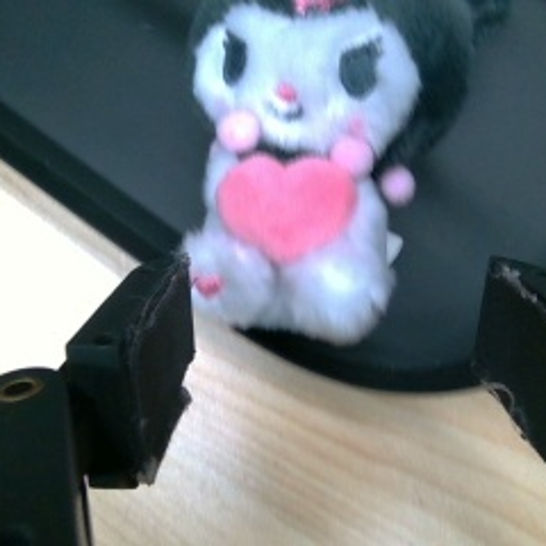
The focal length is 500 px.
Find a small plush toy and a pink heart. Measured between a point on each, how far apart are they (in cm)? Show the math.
Small plush toy: pixel (331, 83), depth ≈ 11.3 cm
Pink heart: pixel (287, 203), depth ≈ 11.1 cm
Difference in the image plane ≈ 3.0 cm
Depth difference = 11.3 - 11.1 = 0.2 cm
Total distance = sqrt(difference in the image plane^2 + depth difference^2) = sqrt(3.0^2 + 0.2^2) = 3.0 cm
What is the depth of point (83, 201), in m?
0.160
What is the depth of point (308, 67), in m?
0.113
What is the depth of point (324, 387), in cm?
16.2
